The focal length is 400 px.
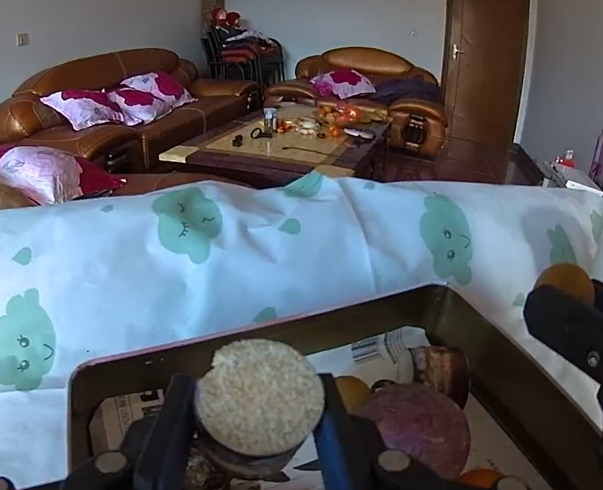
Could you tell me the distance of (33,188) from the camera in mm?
1006

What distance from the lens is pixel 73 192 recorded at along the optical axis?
1132 millimetres

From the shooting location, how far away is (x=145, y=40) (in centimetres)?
314.5

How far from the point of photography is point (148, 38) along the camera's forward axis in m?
3.176

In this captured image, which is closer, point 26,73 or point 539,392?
point 539,392

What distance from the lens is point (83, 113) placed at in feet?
6.367

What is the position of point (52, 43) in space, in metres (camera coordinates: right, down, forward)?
(-1.709, -1.513, 2.205)

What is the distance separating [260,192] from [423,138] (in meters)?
3.118

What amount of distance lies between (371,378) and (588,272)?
0.241 meters

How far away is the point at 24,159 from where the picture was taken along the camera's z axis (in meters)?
1.040

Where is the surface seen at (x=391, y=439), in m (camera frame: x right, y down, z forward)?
(0.033, 0.067, 0.127)

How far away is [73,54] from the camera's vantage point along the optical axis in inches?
95.81

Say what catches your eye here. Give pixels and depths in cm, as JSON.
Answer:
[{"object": "tray", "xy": [472, 333], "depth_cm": 19.9}]

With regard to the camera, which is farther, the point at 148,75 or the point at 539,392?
the point at 148,75

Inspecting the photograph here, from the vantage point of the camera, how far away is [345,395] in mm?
170

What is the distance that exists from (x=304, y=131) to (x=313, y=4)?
276.6cm

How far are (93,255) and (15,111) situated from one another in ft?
7.850

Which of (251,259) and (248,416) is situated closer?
(248,416)
